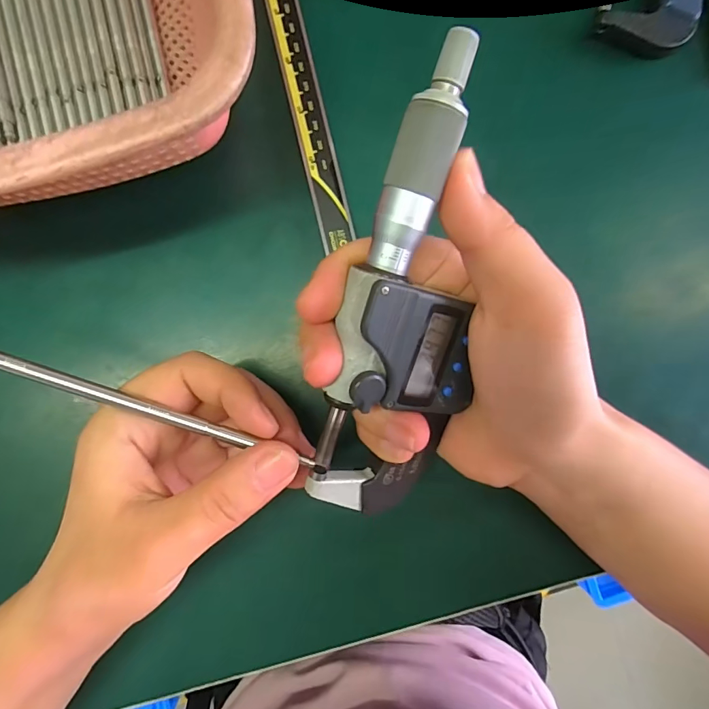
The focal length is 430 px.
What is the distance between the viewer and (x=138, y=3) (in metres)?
0.202

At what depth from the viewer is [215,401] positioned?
0.509ft

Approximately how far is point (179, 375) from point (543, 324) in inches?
4.93

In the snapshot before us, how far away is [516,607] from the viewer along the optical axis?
0.381 meters

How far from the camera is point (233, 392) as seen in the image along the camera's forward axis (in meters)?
0.154

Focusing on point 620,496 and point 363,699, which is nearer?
point 620,496

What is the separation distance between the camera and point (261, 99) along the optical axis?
0.225 meters

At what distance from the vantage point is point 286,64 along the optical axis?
21.1cm

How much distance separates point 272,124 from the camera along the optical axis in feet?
0.760

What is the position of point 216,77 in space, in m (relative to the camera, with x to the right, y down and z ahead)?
(-0.046, -0.092, 0.142)

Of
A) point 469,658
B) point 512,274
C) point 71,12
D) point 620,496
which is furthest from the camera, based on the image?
point 469,658

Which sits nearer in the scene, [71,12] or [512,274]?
[512,274]

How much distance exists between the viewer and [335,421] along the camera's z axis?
0.151 metres

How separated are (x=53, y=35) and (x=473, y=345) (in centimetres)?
24.2

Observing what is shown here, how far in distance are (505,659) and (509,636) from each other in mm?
36

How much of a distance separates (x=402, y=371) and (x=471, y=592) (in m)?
0.142

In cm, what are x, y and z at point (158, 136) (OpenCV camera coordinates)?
(-6.5, -7.2, 14.1)

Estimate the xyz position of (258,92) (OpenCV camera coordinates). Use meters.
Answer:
(-0.050, -0.137, 0.223)

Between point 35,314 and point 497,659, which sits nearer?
point 35,314

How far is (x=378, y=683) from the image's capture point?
0.838 ft

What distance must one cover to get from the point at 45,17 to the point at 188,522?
9.50 inches

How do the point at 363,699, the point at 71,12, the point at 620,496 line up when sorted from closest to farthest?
the point at 620,496
the point at 71,12
the point at 363,699

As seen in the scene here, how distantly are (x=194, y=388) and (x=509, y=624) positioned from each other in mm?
331
